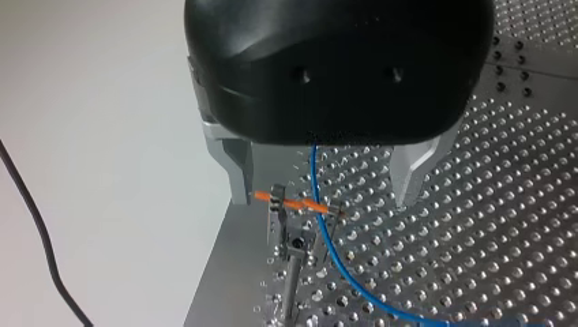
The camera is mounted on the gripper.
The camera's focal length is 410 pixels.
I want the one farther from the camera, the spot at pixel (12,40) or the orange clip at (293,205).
spot at pixel (12,40)

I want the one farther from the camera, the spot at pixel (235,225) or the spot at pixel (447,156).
spot at pixel (447,156)

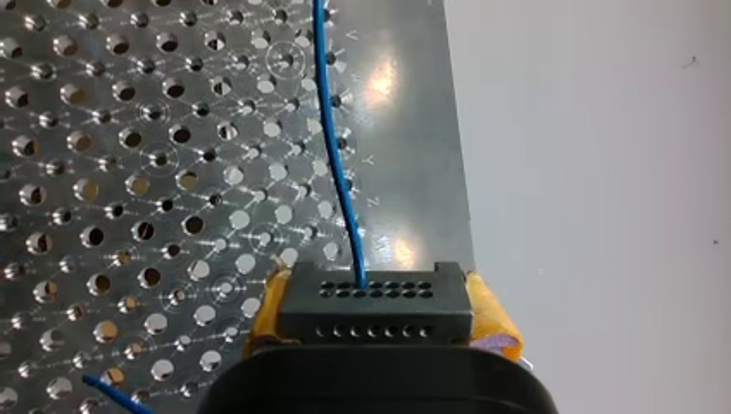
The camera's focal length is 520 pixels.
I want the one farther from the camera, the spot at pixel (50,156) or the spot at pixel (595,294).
spot at pixel (595,294)

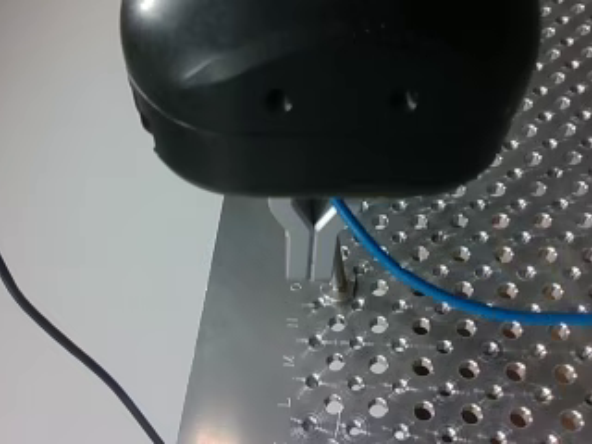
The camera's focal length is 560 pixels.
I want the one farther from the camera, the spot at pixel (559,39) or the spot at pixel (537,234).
spot at pixel (559,39)

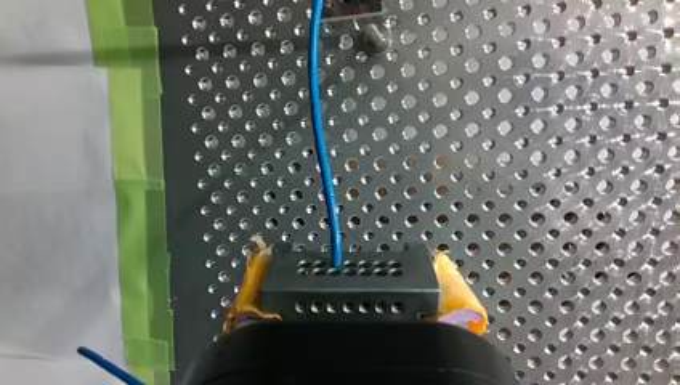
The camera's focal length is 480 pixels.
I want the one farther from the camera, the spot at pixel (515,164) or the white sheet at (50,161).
white sheet at (50,161)

